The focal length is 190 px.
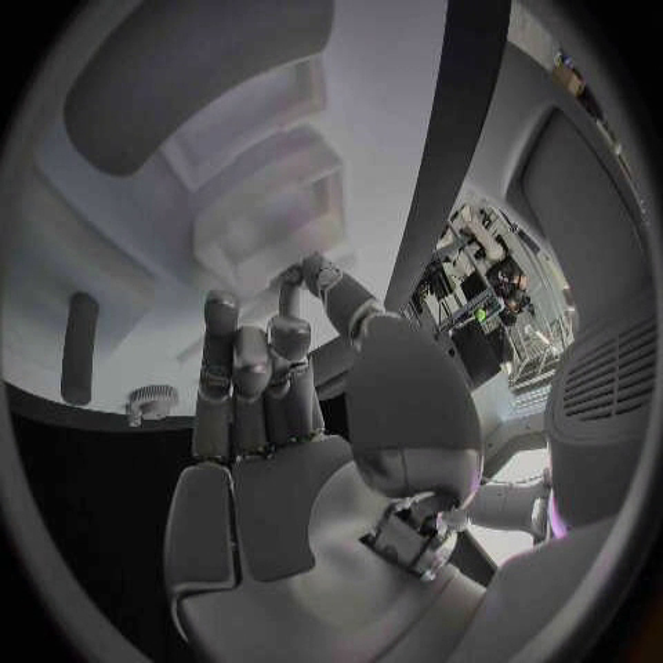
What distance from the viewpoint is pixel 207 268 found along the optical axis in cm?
9.1

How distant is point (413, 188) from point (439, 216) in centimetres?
7.4

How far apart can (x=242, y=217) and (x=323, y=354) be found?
0.945 ft

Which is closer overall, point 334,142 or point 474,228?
point 334,142

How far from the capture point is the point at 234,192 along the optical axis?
0.224 feet

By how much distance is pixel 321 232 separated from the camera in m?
0.102

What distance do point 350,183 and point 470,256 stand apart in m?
1.433

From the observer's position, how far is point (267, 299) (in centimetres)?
14.2

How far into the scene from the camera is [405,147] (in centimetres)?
8.0

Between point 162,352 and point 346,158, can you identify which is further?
point 162,352

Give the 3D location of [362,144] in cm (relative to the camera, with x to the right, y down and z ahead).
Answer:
(1.7, -7.4, 7.3)

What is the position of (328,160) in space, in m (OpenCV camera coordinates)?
(0.000, -0.062, 0.071)

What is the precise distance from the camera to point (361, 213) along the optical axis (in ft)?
0.369

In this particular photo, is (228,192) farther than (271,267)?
No

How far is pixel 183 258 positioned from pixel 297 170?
0.070 m

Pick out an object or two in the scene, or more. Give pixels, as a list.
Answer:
- small toothed gear (149, 404)
- dark peg (78, 344)

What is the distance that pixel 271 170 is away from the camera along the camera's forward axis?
68 mm

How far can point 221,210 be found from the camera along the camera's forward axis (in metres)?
0.070
